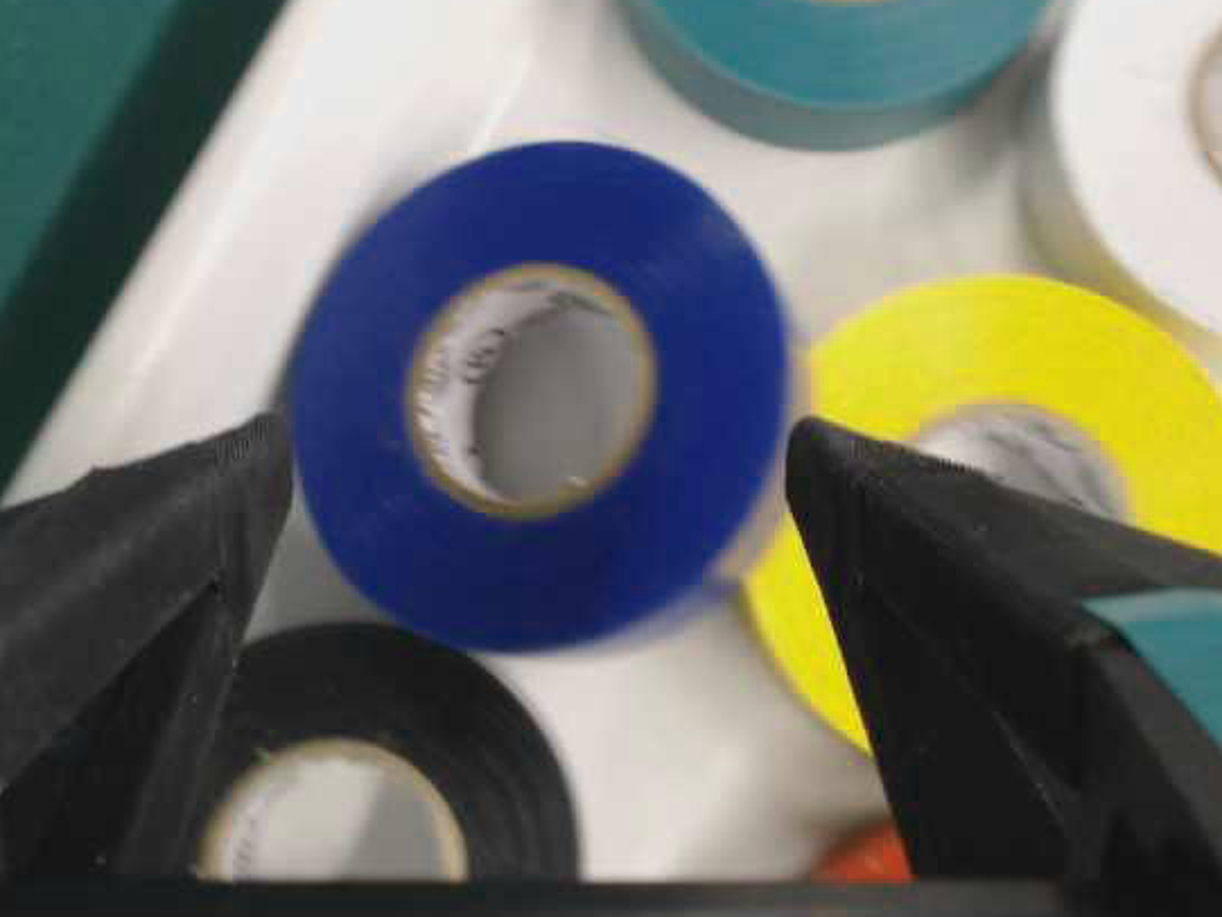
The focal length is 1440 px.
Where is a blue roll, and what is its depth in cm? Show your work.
Location: (479, 572)
Edges: (504, 151), (580, 642)
Apparent size = √((580 − 504)² + (642 − 151)²) = 497 px
Physical size ≈ 7.0 cm
Depth = focal length × physical size / apparent size = 1440 × 7.0 / 497 = 20.3 cm
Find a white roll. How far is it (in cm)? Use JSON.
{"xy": [1137, 116], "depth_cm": 21.1}
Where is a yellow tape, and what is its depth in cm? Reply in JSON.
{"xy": [940, 348], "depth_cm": 20.6}
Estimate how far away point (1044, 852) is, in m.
0.120
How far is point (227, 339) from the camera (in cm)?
20.4
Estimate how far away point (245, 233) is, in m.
0.198
